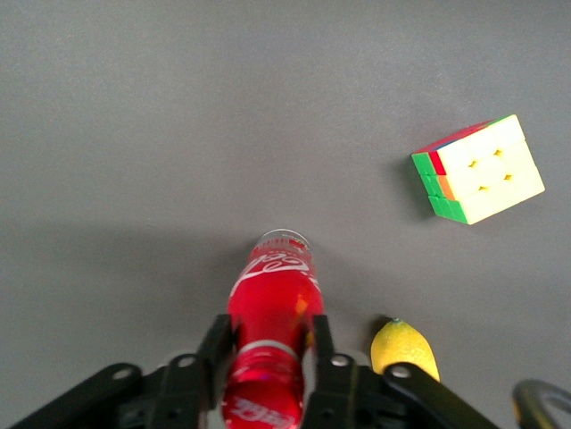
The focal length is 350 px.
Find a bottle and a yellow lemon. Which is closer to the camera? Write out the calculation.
Bottle: at (274, 301), depth ≈ 15.2 cm
Yellow lemon: at (397, 343), depth ≈ 26.7 cm
Compare the depths: 15.2 < 26.7
Closer to the camera: bottle
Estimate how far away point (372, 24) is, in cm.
27.1
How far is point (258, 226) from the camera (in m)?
0.292
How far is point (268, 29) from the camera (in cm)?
27.1
